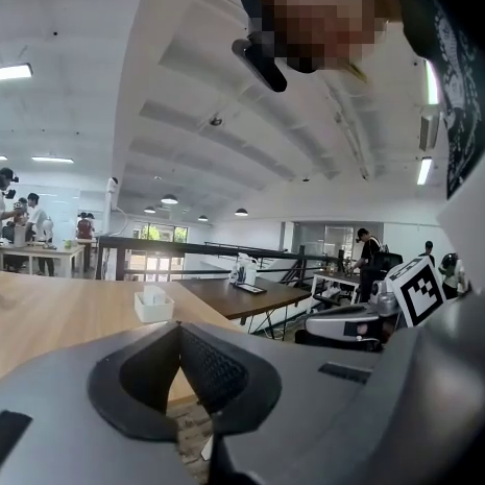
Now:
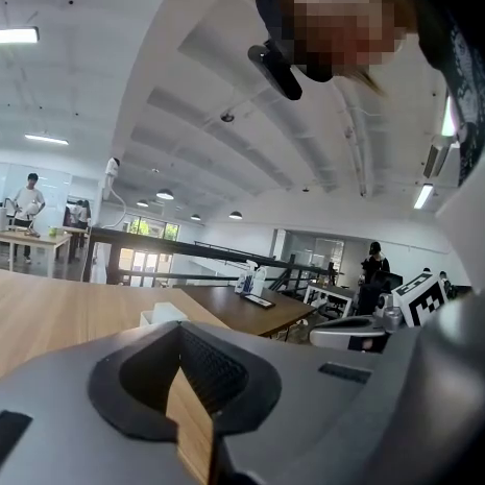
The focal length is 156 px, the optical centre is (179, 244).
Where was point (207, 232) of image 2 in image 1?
[215, 231]
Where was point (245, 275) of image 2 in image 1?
[238, 267]
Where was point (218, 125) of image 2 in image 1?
[211, 128]
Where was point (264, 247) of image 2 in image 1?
[273, 241]
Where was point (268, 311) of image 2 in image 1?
[257, 297]
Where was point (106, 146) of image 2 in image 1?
[108, 160]
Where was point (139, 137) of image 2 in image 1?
[138, 148]
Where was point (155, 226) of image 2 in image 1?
[166, 231]
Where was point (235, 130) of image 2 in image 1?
[228, 130]
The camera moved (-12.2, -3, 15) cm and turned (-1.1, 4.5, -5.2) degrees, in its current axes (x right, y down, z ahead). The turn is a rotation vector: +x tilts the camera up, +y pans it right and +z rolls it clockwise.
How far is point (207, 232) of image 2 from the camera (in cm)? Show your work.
Match in image 1: (215, 231)
Lens distortion: small
With the camera's turn undone = (215, 231) rotated by (1.1, -4.5, 5.2) degrees = (204, 231)
Shift in x = 204 − 207 = -3 px, too small to triangulate
Depth ≈ 619.0 cm
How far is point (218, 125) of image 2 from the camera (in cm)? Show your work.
Match in image 1: (211, 128)
Lens distortion: too large to triangulate
Depth ≈ 293.1 cm
